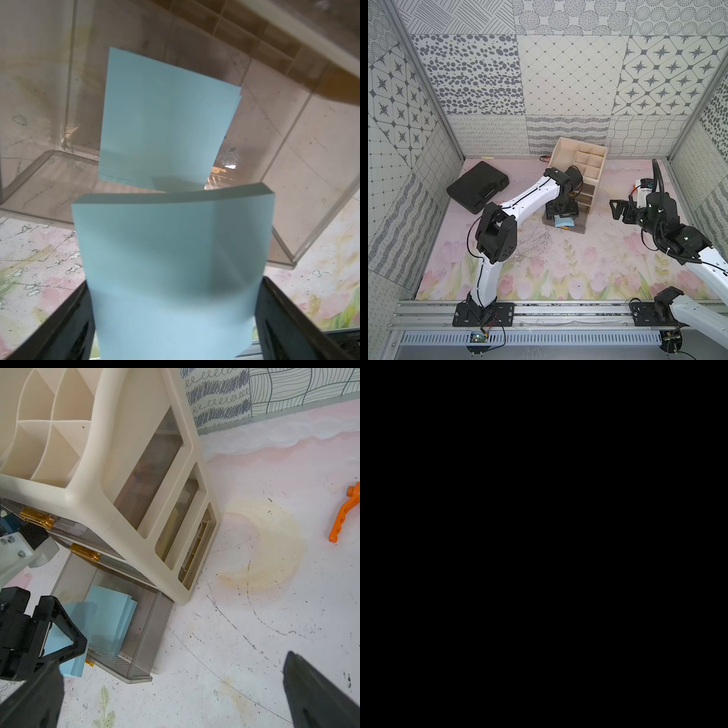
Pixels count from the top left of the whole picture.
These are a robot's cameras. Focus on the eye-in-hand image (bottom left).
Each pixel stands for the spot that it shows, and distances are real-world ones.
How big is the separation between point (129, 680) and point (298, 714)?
0.773 ft

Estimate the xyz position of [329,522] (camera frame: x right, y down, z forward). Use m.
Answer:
(0.215, -0.035, 0.343)

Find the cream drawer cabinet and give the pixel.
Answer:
[110, 443]

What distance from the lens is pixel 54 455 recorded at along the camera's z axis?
0.201m

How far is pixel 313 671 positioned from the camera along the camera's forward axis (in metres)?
0.085

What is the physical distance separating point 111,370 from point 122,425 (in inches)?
1.23

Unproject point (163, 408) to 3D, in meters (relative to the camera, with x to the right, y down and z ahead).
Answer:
(-0.016, -0.119, 0.207)

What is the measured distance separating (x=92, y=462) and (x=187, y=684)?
0.927 feet

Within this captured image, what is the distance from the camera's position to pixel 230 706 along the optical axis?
0.287 metres

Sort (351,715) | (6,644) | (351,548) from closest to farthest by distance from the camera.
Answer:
(351,715) < (6,644) < (351,548)

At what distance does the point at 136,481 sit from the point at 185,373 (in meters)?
0.355

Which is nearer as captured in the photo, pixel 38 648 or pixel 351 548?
pixel 38 648

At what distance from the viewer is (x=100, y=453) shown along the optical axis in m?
0.143

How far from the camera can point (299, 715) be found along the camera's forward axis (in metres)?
0.089

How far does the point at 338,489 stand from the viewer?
0.360 metres

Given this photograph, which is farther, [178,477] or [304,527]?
[304,527]

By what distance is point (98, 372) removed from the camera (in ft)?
0.658

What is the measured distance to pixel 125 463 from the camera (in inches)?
6.97
